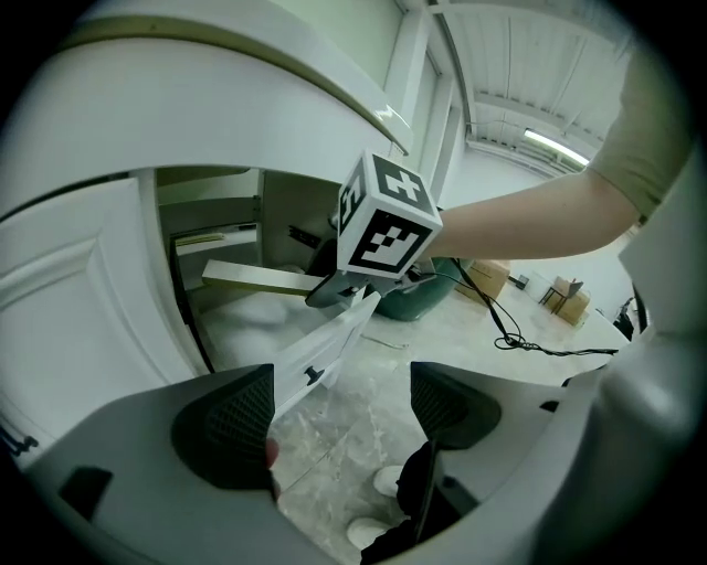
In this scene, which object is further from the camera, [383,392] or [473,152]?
[473,152]

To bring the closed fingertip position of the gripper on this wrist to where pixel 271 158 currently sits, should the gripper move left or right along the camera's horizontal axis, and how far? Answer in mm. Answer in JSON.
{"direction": "left", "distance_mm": 75}

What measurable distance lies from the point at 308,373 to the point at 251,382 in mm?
197

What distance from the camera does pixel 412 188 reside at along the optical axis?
114 mm

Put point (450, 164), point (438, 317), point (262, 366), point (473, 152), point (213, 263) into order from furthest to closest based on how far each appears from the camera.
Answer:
point (473, 152) → point (450, 164) → point (438, 317) → point (213, 263) → point (262, 366)

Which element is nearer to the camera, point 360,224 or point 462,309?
point 360,224

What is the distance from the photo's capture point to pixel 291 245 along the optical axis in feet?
1.434

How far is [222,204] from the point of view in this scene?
0.387 meters

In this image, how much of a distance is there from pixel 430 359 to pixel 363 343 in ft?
1.192

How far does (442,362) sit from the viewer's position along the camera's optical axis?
770mm

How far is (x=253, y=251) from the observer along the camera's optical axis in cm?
55.7

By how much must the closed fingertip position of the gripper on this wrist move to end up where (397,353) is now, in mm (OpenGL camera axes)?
(216, -297, -662)

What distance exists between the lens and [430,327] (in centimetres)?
100.5

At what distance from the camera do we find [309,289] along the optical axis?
0.224 metres

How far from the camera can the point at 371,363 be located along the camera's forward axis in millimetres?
694

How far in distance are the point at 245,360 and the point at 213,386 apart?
0.240 m

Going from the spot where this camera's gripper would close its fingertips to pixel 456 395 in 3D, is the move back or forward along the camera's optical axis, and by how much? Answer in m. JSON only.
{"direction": "back", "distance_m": 0.060}

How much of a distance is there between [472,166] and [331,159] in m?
4.428

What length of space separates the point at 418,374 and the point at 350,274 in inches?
4.50

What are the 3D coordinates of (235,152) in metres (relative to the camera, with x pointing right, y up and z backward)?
(-0.084, 0.095, -0.088)

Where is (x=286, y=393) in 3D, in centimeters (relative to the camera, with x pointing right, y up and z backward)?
(-9.8, -16.7, -21.5)

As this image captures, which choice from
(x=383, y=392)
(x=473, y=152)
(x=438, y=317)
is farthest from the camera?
(x=473, y=152)

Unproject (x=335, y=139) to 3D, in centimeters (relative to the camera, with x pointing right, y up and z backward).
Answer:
(-1.8, 15.4, -14.5)

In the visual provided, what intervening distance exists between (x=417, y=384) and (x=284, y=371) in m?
0.136

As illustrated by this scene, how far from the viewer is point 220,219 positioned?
0.402m

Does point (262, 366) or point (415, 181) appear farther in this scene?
point (415, 181)

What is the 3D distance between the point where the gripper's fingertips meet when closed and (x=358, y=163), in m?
0.151
